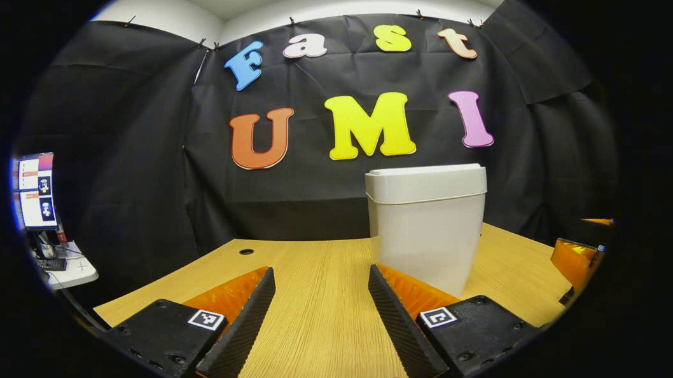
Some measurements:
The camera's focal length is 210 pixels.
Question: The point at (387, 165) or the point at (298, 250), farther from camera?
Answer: The point at (387, 165), I'd say.

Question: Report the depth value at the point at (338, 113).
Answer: About 740 mm from the camera.

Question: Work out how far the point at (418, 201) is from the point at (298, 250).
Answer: Roughly 472 mm.

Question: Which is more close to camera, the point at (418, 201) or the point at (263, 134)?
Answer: Closer: the point at (418, 201)

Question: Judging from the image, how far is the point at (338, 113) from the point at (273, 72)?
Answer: Around 408 mm, point to point.

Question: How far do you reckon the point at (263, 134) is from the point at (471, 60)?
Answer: My estimate is 1085 mm.

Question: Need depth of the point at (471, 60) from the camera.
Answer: Roughly 626 mm from the viewpoint.

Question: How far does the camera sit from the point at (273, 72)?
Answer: It's 762 mm away.

